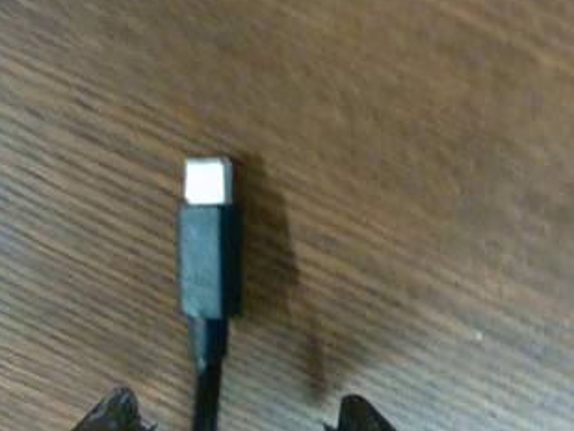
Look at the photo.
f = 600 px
depth from camera for the surface at [326, 119]
Answer in cm. Round it. Answer: About 10 cm
Give me the range from the camera to the surface at [220, 2]. Answer in cm. Round it. Answer: About 10 cm
How far into the scene is the surface at [251, 322], counting from the camera? Answer in cm. Round it. Answer: About 10 cm
